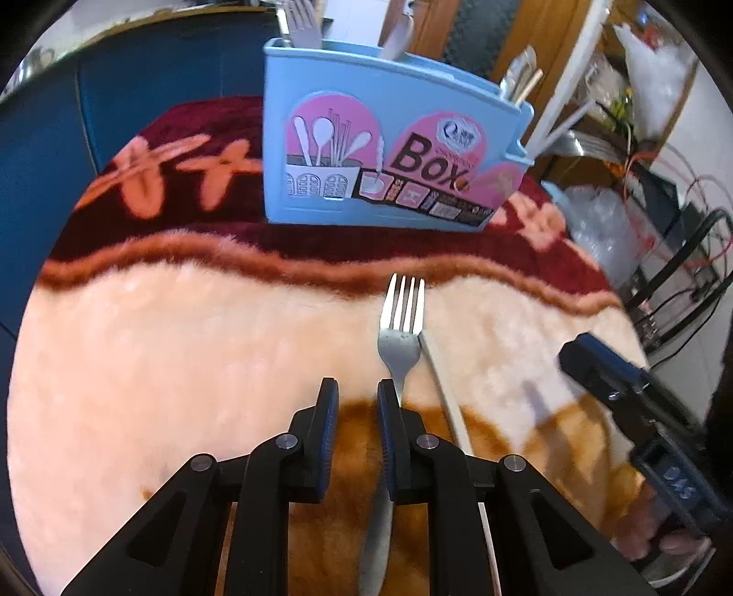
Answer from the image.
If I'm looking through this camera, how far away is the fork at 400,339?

14.7 cm

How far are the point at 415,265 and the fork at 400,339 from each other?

5.6 cm

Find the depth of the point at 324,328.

14.2 cm

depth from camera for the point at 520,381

14.9 cm

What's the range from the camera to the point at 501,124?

12.4 cm

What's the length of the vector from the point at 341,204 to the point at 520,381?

15.8 cm

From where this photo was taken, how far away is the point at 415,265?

17.8 cm

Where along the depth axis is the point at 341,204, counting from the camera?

17.2 cm

